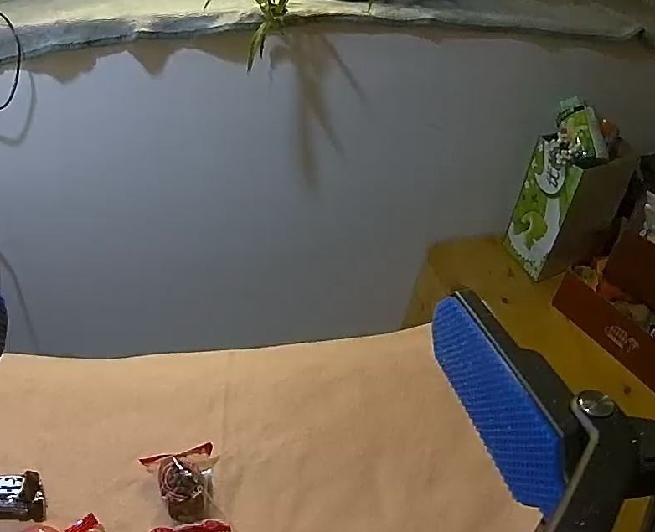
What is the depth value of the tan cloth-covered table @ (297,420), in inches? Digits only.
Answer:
16.4
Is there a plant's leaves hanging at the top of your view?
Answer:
Yes, some green leaves hang down at the top.
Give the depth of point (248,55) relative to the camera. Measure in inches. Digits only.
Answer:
25.4
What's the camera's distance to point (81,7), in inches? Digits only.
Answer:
22.9
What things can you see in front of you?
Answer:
I can see a tan surface with small wrapped items, a blue gripper pad, a green and white box, a reddish-brown box and some green leaves.
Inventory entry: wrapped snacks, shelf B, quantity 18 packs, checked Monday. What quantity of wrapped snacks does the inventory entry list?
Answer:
18 packs
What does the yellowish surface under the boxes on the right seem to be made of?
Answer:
Wood
